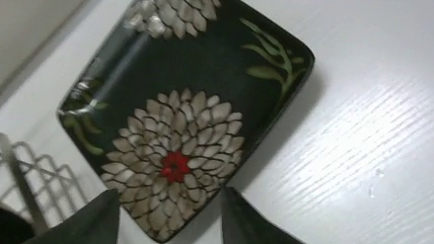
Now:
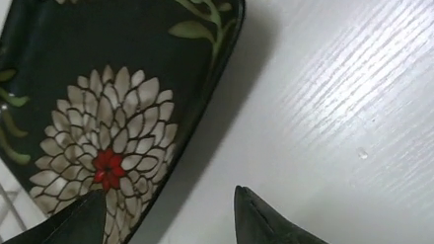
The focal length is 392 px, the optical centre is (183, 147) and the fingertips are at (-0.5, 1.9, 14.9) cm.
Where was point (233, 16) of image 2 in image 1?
[303, 67]
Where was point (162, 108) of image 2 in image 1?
[230, 125]
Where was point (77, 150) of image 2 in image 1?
[147, 149]
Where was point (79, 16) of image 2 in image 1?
[169, 49]
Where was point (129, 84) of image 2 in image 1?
[205, 104]
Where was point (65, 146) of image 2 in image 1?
[136, 145]
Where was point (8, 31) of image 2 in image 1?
[104, 50]
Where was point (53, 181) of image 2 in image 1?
[122, 171]
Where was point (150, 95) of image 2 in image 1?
[222, 114]
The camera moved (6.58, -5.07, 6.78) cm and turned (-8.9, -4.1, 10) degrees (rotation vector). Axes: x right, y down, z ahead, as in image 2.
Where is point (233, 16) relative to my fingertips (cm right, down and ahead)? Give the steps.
Match in image 1: (303, 67)
Lens distortion: small
Without the rotation = (303, 67) rotated by (8.9, 4.1, -10) degrees = (319, -26)
Parallax in x = 319 − 233 = 86 px
Pixels from centre = 319 − 183 = 136 px
Depth = (focal length × move right − pixels from centre × move ahead) / parallax = (392 × 6.58 − 136 × 6.78) / 86 = (2579.36 − 922.08) / 86 = 1657.28 / 86 = 19.3 cm
Right of the camera = (x − centre x) × depth / focal length = (233 − 183) × 19.3 / 392 = 2.5 cm
Down from the camera = (y − centre y) × depth / focal length = (16 − 147) × 19.3 / 392 = -6.4 cm
From the fingertips = (right, down, depth) − fingertips = (2.5, -6.4, 19.3) − (-0.5, 1.9, 14.9) = (3.0, -8.3, 4.4) cm
Is that point where the fingertips would close? no
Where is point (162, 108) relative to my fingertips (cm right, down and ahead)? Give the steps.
Match in image 1: (230, 125)
Lens distortion: small
Without the rotation = (230, 125) rotated by (8.9, 4.1, -10) degrees = (250, 52)
Parallax in x = 250 − 162 = 88 px
Pixels from centre = 250 − 183 = 67 px
Depth = (focal length × move right − pixels from centre × move ahead) / parallax = (392 × 6.58 − 67 × 6.78) / 88 = (2579.36 − 454.26) / 88 = 2125.1 / 88 = 24.1 cm
Right of the camera = (x − centre x) × depth / focal length = (162 − 183) × 24.1 / 392 = -1.3 cm
Down from the camera = (y − centre y) × depth / focal length = (108 − 147) × 24.1 / 392 = -2.4 cm
From the fingertips = (right, down, depth) − fingertips = (-1.3, -2.4, 24.1) − (-0.5, 1.9, 14.9) = (-0.8, -4.3, 9.2) cm
Is that point where the fingertips would close? no
